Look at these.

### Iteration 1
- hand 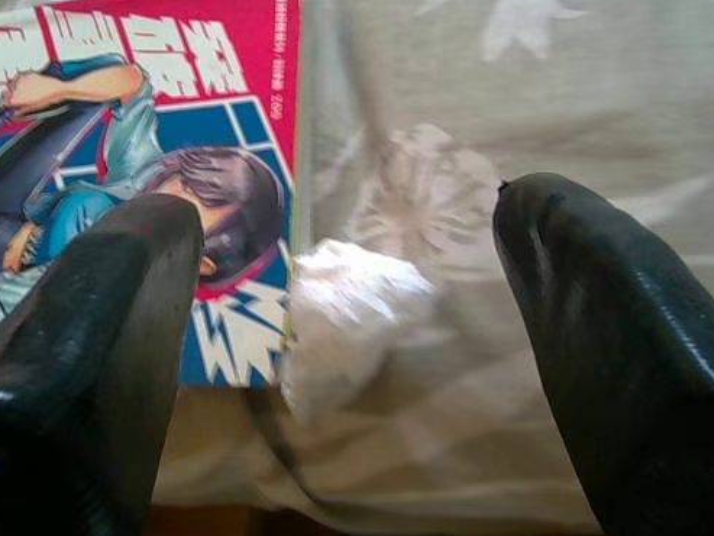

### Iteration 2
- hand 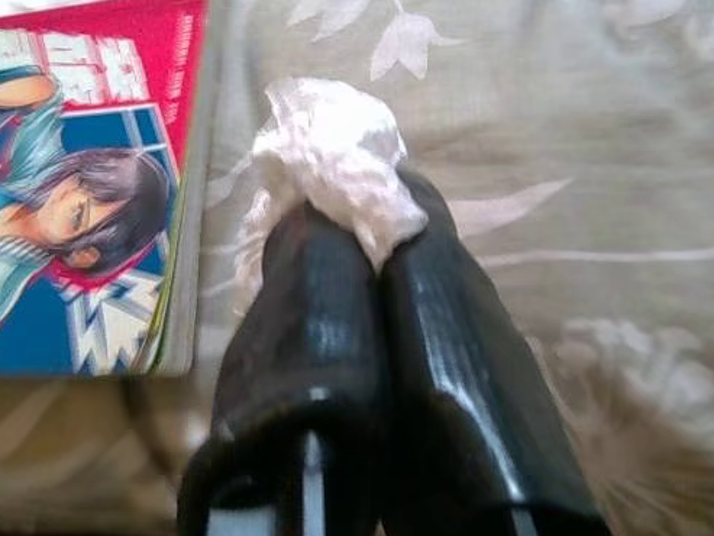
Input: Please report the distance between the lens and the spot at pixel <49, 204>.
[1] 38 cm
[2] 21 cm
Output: [2] 21 cm
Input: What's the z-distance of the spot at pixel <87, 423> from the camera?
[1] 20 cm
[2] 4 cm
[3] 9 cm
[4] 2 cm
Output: [1] 20 cm
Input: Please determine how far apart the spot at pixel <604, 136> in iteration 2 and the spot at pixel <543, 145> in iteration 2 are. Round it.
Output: 2 cm.
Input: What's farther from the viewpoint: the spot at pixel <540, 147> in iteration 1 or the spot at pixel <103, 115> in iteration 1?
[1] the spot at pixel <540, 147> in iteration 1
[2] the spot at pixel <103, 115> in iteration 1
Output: [2] the spot at pixel <103, 115> in iteration 1
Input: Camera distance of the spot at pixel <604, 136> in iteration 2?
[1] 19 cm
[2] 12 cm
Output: [1] 19 cm
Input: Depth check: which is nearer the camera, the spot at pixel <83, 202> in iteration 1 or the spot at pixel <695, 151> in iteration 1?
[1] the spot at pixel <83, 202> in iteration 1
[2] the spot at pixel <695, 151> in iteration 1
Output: [2] the spot at pixel <695, 151> in iteration 1
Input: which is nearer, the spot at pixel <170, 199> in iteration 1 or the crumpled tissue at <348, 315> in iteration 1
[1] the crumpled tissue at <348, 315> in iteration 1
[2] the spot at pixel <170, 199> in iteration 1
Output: [2] the spot at pixel <170, 199> in iteration 1
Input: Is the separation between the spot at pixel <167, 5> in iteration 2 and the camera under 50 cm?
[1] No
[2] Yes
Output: [2] Yes
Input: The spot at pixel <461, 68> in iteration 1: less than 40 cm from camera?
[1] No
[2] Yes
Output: [2] Yes
